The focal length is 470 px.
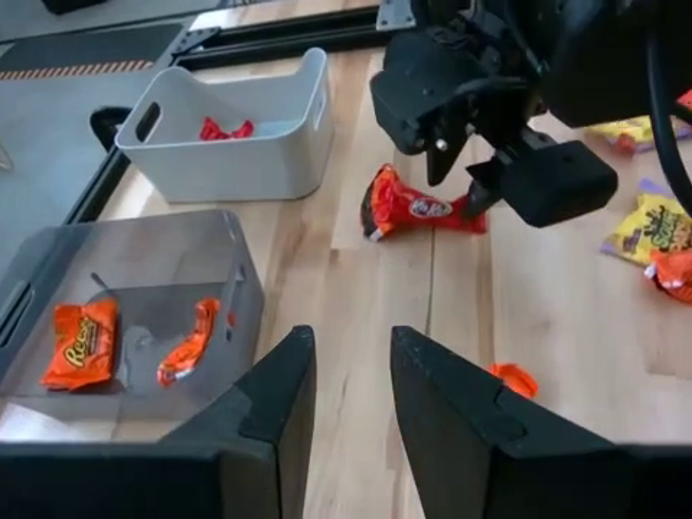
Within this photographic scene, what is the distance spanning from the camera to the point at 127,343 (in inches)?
15.02

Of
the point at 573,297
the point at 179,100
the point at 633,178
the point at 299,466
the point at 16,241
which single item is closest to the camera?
the point at 299,466

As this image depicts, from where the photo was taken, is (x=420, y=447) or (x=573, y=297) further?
(x=573, y=297)

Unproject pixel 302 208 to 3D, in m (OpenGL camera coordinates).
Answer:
(-0.042, 0.048, -0.442)

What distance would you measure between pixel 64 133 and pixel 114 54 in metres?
0.79

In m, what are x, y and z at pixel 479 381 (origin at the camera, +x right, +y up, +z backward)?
(0.022, -0.020, -0.078)

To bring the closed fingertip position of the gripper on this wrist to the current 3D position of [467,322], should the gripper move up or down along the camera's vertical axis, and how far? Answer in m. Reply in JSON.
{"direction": "down", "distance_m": 0.025}

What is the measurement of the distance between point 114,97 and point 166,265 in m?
2.54

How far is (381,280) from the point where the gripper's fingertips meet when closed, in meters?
0.27

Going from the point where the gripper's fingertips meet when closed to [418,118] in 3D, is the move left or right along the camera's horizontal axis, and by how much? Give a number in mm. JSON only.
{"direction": "right", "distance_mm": 37}

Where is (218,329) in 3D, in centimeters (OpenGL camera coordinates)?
(-7.9, -4.3, -28.2)

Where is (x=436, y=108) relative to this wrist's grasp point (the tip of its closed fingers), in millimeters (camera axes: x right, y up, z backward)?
(47, 102, -149)

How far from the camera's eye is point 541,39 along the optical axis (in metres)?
0.20

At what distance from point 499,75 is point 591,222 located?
0.544 feet

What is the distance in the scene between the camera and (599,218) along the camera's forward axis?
374 mm

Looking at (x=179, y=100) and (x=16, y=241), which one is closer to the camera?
(x=179, y=100)

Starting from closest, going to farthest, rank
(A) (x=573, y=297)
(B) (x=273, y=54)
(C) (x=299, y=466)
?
(C) (x=299, y=466), (A) (x=573, y=297), (B) (x=273, y=54)

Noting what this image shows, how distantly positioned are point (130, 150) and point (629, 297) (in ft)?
1.38

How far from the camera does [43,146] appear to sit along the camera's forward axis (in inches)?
91.14

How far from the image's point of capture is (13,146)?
2381mm

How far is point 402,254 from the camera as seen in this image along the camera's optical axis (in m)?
0.39

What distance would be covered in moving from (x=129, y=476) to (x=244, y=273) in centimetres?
30.8

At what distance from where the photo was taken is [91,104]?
8.153ft

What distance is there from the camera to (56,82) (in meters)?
2.76

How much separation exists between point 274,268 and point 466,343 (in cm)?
17.0

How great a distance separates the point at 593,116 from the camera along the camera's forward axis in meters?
0.21

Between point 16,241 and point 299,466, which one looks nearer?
point 299,466
